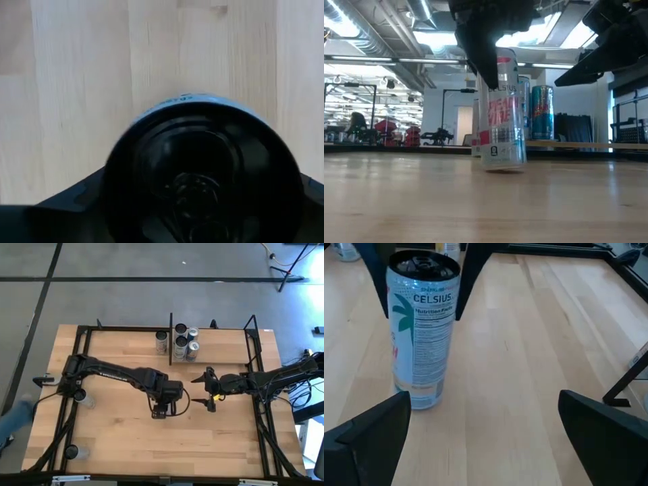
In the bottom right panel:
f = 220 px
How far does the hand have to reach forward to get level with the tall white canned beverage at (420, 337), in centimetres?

8.7 cm.

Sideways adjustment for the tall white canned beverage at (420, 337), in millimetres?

Left: 48 mm.

